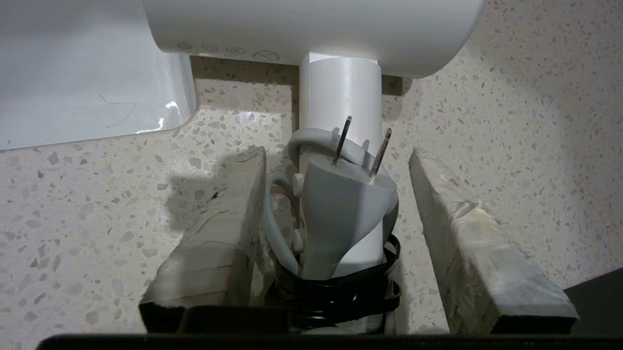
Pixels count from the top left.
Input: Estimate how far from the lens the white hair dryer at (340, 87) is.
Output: approximately 13.0 cm
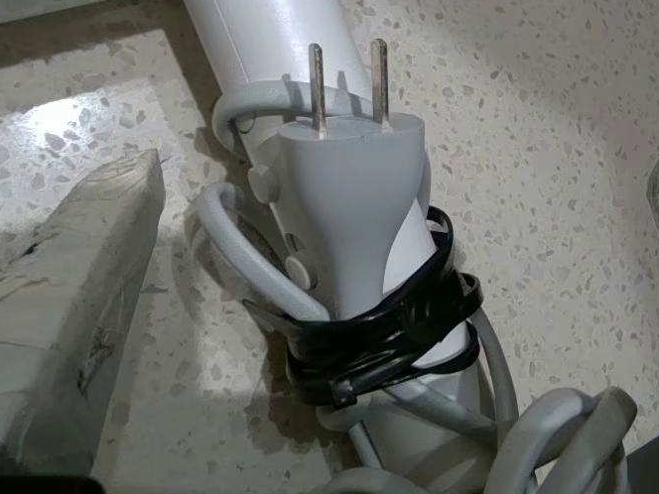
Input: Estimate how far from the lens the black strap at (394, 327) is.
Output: approximately 14.5 cm
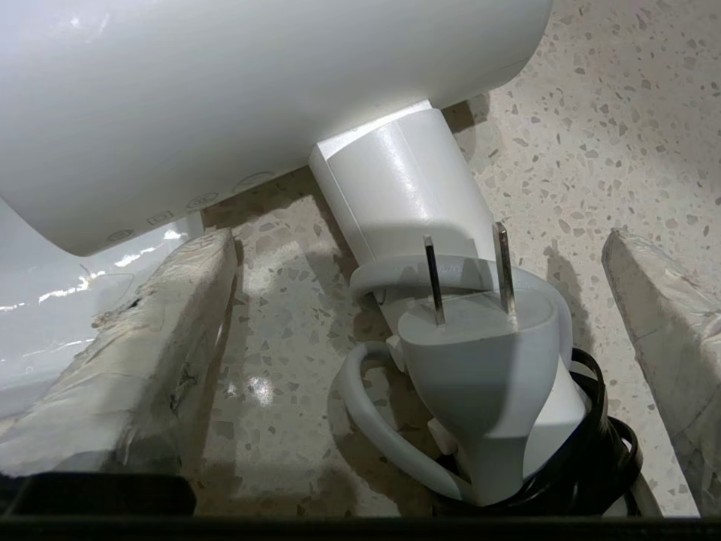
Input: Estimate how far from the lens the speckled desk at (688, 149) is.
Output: approximately 18.1 cm
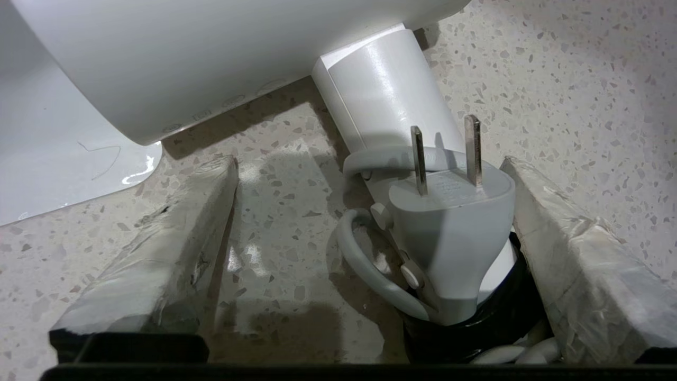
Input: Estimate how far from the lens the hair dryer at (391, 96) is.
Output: approximately 10.8 cm
